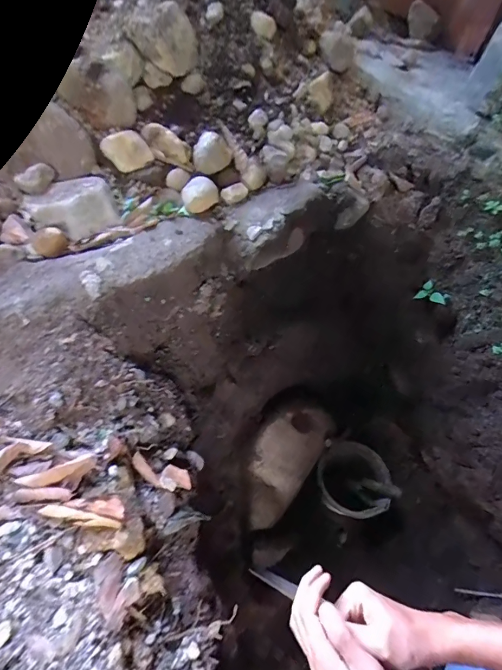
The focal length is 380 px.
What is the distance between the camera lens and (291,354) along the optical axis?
3.780ft

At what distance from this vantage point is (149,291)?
2.122 feet

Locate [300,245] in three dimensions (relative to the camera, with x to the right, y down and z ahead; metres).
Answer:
(0.111, -0.199, 0.851)

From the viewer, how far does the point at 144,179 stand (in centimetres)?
75.3

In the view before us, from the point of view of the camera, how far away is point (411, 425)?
1131 millimetres

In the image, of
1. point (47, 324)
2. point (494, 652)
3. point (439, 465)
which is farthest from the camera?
point (439, 465)

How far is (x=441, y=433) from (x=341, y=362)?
1.116 feet

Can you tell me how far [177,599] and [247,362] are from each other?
68.9 cm

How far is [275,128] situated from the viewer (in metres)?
0.850

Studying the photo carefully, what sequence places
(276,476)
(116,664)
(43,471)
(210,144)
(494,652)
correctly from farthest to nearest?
(276,476)
(210,144)
(43,471)
(116,664)
(494,652)

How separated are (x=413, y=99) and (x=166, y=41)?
0.597 m

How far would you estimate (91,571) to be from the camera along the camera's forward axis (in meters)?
0.455

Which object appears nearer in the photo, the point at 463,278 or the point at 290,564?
the point at 463,278

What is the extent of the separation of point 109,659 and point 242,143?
0.888 meters

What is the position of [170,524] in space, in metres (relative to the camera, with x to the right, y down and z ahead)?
(-0.125, 0.295, 0.569)

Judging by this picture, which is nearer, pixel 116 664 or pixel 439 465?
pixel 116 664

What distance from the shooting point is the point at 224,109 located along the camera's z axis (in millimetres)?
835

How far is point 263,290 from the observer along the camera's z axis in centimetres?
100.0

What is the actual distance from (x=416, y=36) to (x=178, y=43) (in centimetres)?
79.1

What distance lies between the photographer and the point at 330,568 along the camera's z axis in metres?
1.229

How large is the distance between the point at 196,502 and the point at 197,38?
121.9 centimetres

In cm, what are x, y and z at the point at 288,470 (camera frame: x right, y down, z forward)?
(12.2, 44.2, 120.2)

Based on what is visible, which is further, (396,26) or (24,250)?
(396,26)
